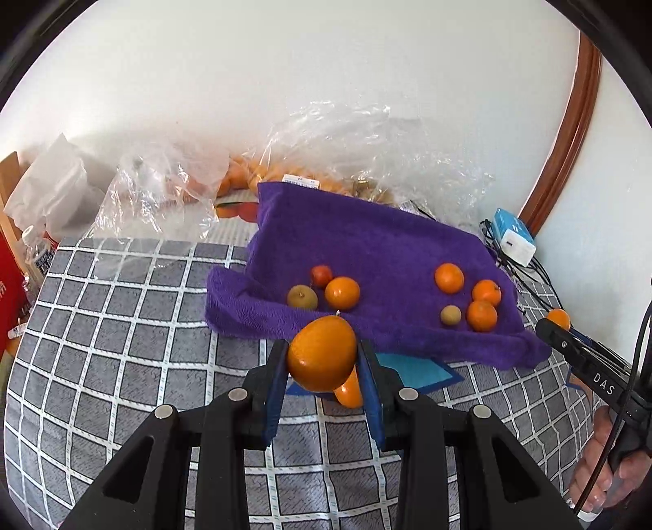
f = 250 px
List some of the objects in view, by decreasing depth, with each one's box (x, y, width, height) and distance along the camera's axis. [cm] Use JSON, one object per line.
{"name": "blue and white box", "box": [492, 208, 44, 59], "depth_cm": 40.5}
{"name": "clear plastic bag", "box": [229, 102, 264, 132], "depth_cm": 38.7}
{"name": "purple towel", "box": [205, 183, 346, 186], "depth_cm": 32.1}
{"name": "clear plastic bag", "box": [87, 141, 142, 108], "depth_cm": 25.3}
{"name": "small brown fruit", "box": [440, 305, 22, 21], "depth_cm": 24.5}
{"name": "small red fruit", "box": [311, 265, 22, 24], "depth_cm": 24.1}
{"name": "small brown fruit", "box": [286, 285, 32, 25], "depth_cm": 21.3}

